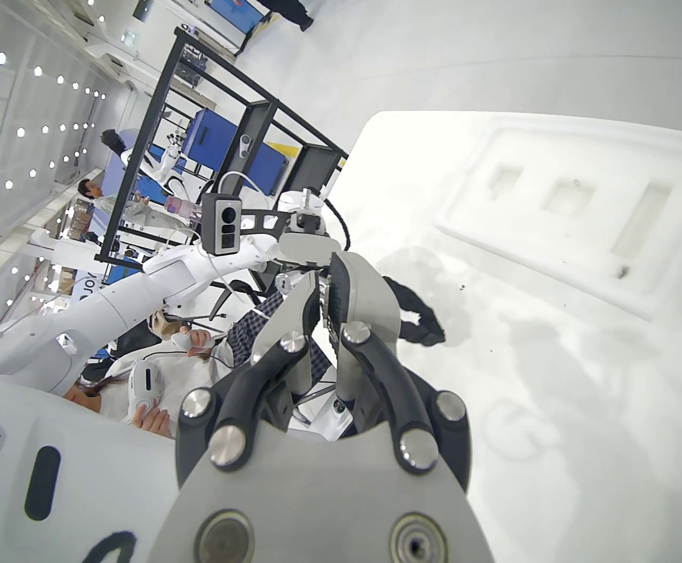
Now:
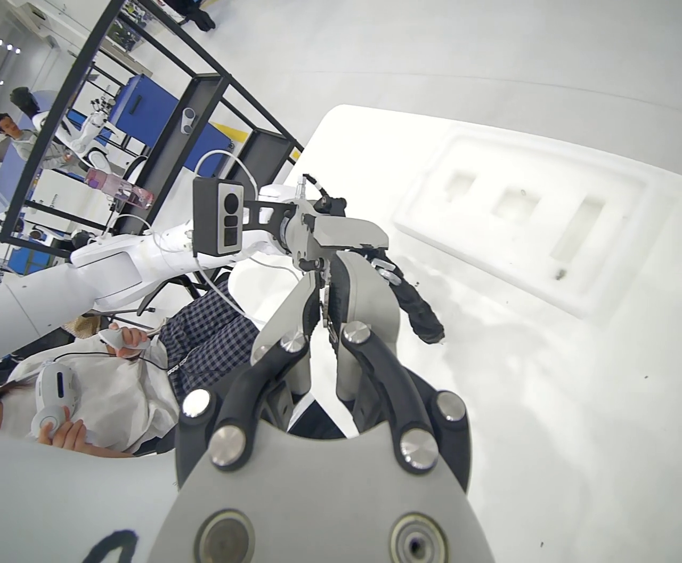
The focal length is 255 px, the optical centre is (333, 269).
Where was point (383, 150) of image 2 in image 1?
[423, 152]
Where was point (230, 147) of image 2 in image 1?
[285, 164]
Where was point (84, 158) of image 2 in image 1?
[165, 186]
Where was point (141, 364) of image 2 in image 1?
[213, 363]
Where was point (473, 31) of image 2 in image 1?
[522, 12]
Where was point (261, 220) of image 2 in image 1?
moved
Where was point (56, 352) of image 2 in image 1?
[145, 351]
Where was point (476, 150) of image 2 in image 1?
[521, 141]
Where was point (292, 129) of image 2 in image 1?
[338, 141]
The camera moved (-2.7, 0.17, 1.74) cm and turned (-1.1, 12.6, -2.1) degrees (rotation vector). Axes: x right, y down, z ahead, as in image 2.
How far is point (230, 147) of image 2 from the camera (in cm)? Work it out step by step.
In image 1: (285, 164)
Lens distortion: small
With the camera's turn undone = (285, 164) rotated by (1.1, -12.6, 2.1) degrees = (227, 148)
Parallax in x = 227 - 230 = -3 px, too small to triangulate
Depth ≈ 218.6 cm
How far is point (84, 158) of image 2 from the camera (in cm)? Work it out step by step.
In image 1: (165, 186)
Lens distortion: too large to triangulate
Depth ≈ 201.3 cm
